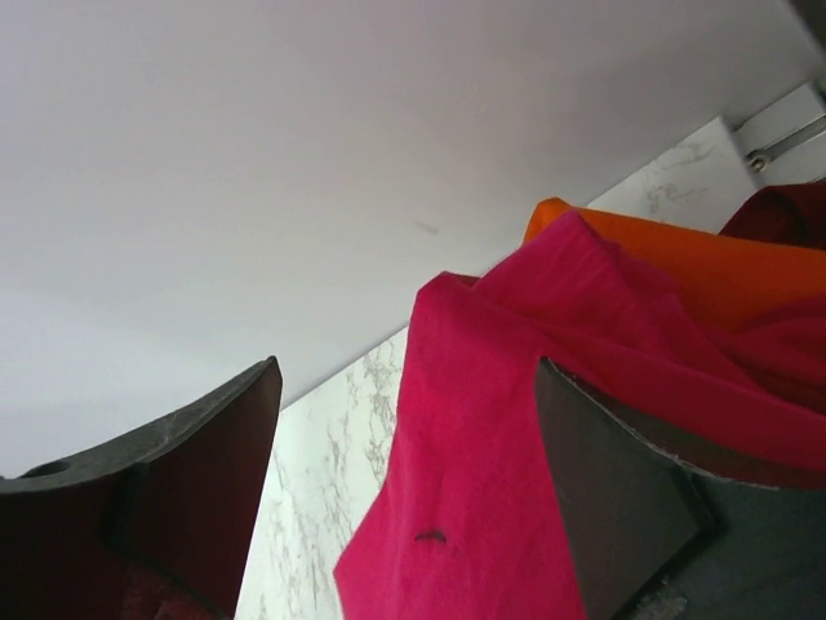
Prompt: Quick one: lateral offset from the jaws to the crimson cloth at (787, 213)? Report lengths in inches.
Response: 7.0 inches to the right

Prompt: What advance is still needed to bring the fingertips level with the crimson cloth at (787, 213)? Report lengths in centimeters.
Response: 10.3 centimeters

